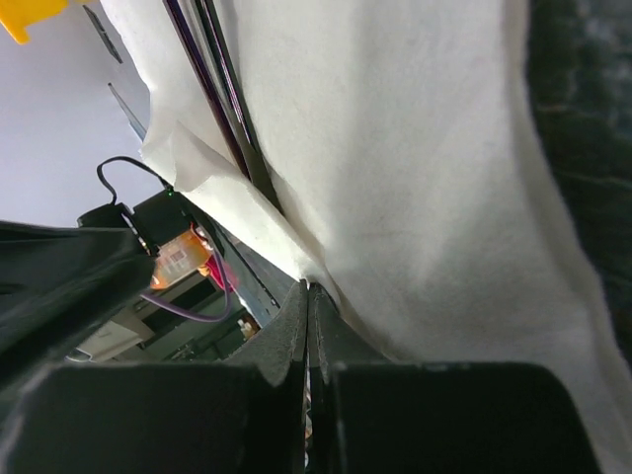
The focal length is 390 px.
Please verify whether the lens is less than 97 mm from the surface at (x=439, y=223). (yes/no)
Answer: yes
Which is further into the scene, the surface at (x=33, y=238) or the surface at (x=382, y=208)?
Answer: It would be the surface at (x=33, y=238).
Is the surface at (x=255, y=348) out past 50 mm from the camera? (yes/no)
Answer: yes
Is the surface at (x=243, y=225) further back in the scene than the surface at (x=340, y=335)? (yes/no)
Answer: yes
